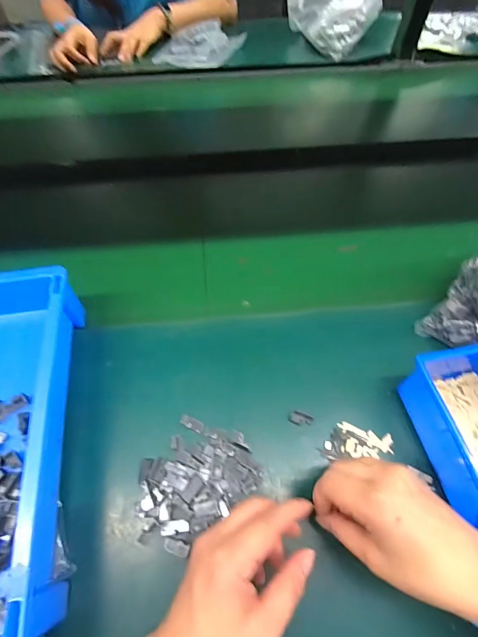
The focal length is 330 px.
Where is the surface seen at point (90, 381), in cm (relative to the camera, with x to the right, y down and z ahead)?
(-15.3, 6.5, 34.1)

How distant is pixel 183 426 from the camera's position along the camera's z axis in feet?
1.039

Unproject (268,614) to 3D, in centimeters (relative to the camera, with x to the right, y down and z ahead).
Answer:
(1.7, 17.5, 19.5)

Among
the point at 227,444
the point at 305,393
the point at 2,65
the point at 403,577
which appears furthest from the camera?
the point at 2,65

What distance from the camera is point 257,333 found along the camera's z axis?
379 mm

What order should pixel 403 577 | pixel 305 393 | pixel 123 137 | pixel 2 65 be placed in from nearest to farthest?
1. pixel 403 577
2. pixel 305 393
3. pixel 2 65
4. pixel 123 137

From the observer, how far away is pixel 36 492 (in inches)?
9.30

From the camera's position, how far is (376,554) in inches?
8.62

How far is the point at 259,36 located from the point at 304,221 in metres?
0.482

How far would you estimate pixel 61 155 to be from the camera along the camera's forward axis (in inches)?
36.45

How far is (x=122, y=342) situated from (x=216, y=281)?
0.229 meters

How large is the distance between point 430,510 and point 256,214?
94.0cm

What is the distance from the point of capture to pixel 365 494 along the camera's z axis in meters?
0.219

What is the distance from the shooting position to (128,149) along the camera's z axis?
1.043 m

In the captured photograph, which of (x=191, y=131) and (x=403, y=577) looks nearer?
(x=403, y=577)

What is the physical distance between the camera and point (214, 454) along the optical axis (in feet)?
0.995

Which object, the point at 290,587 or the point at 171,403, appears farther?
the point at 171,403

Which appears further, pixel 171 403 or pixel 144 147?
pixel 144 147

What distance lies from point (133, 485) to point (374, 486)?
20.3 cm

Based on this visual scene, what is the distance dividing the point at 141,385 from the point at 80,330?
0.101 meters

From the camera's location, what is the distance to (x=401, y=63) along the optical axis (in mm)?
746

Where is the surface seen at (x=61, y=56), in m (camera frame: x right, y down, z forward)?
(-0.381, -0.563, 0.709)

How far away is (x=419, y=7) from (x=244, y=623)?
1.015 metres
